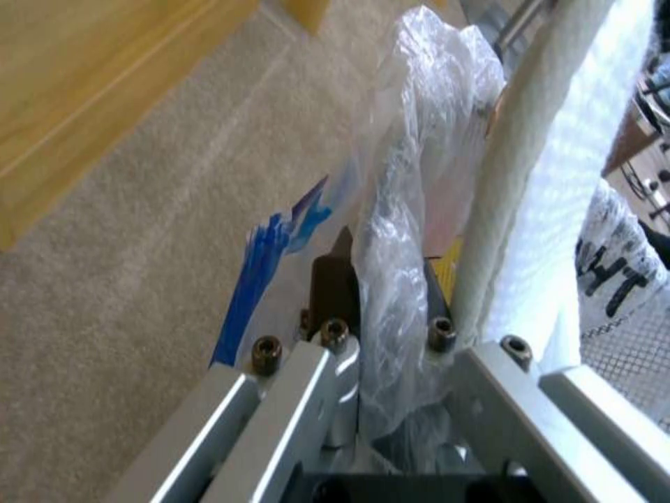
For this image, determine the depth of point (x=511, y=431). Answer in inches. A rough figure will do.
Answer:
The depth is 3 inches.
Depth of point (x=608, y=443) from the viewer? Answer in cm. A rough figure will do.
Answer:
Its depth is about 7 centimeters.
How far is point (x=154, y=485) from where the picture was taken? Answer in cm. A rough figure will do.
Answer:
I'd say 6 centimeters.
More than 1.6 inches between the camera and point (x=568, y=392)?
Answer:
yep
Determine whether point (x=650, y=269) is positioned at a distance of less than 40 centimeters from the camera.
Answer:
yep
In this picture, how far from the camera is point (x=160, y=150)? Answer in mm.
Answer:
Looks like 508 millimeters.
